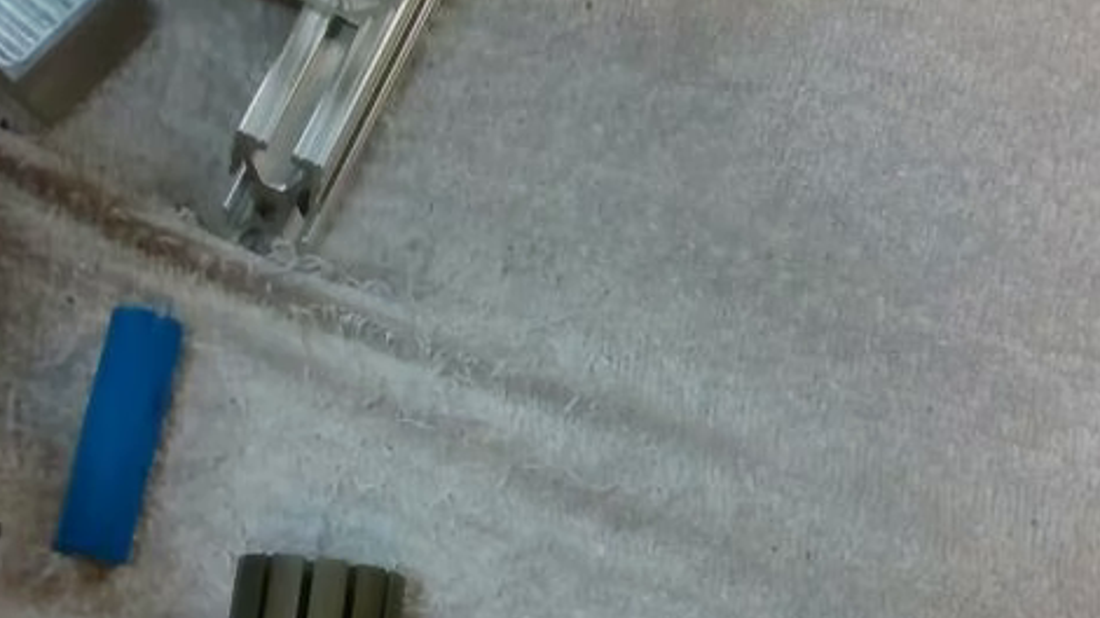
Question: Okay, and how long is the loose blue cylinder at x=118, y=429 (m)? Number only.
Answer: 0.066

